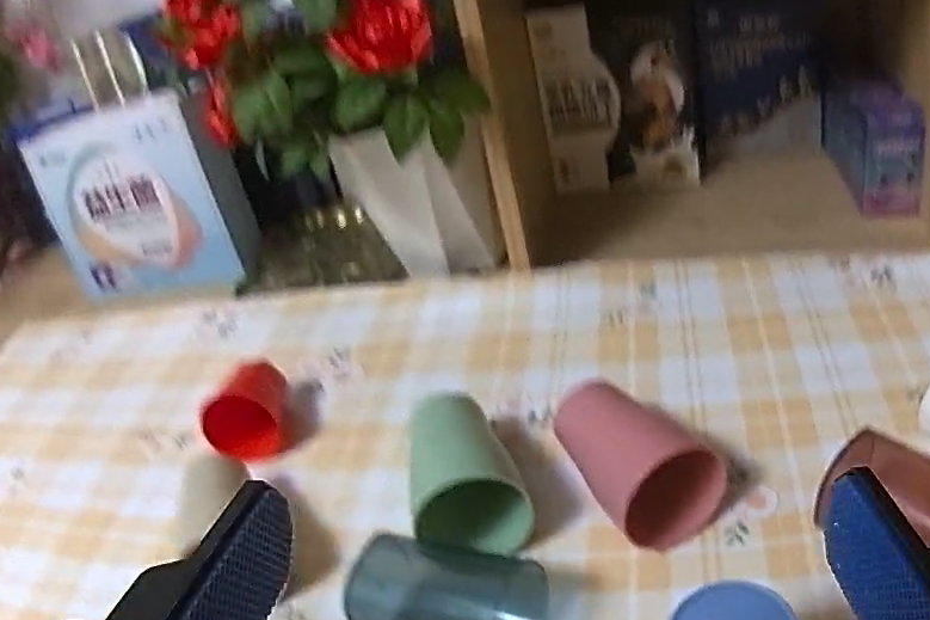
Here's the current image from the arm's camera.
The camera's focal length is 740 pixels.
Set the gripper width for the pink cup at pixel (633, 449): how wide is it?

2.5 inches

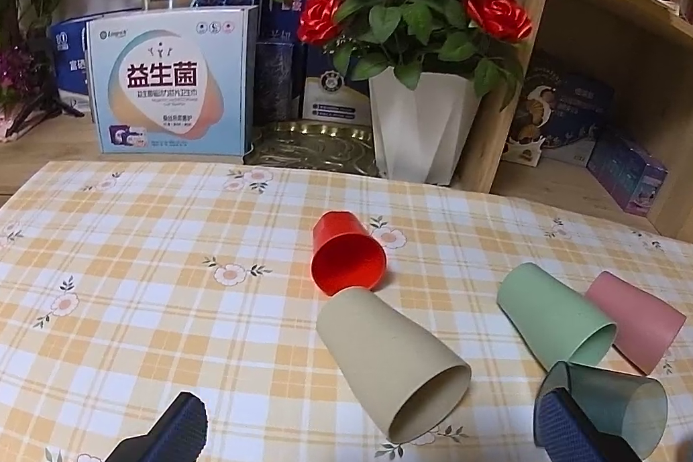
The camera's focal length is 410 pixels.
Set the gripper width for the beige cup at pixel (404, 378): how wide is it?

2.4 inches

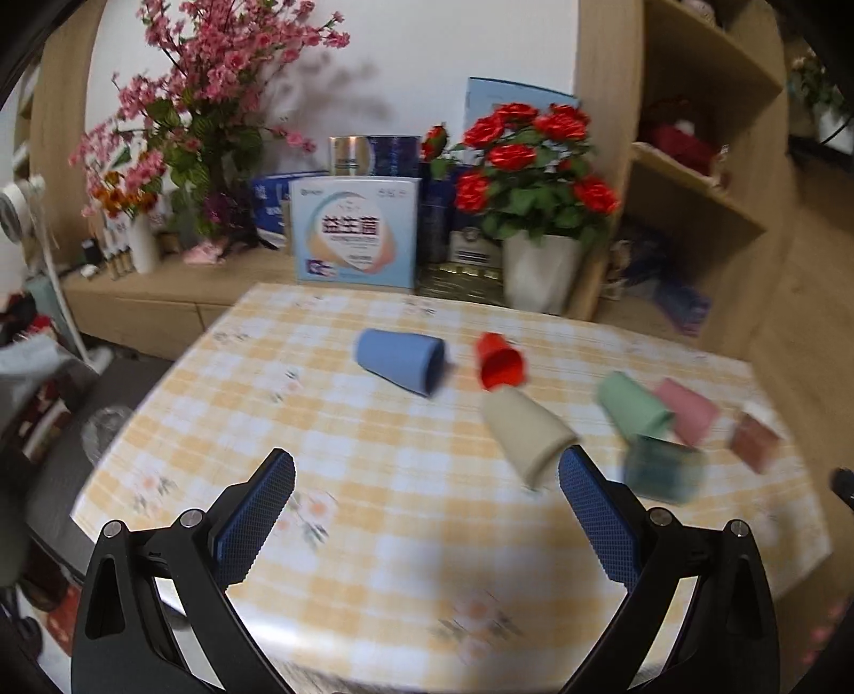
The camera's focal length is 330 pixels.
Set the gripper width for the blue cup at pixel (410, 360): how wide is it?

2.4 inches

